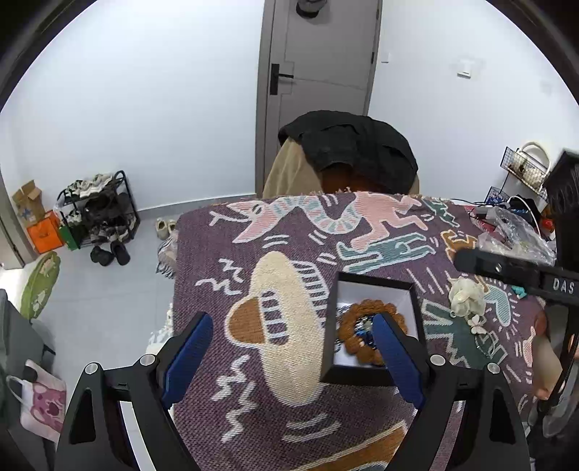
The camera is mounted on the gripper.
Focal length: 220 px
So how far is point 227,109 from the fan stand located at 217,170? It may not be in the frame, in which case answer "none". none
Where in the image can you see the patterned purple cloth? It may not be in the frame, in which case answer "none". 290,417
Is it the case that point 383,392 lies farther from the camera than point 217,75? Nope.
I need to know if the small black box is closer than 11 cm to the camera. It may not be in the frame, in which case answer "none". Nope.
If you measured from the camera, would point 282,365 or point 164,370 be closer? Point 164,370.
